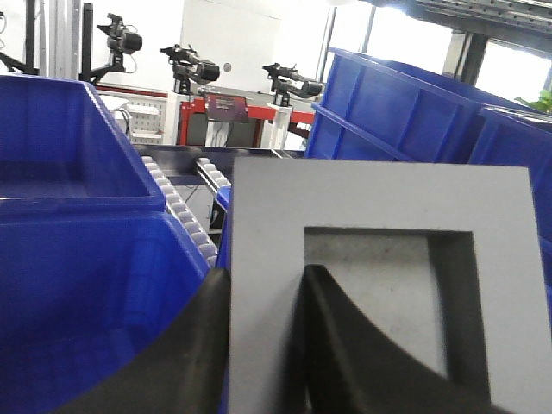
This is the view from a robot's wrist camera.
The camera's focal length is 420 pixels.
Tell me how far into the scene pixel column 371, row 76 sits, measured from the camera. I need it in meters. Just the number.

1.040

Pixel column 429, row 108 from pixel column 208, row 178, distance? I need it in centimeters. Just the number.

52.2

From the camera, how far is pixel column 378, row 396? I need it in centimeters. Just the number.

6.3

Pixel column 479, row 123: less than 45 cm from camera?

No

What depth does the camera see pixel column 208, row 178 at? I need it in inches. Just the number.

40.8

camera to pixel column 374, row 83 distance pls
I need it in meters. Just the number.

1.032

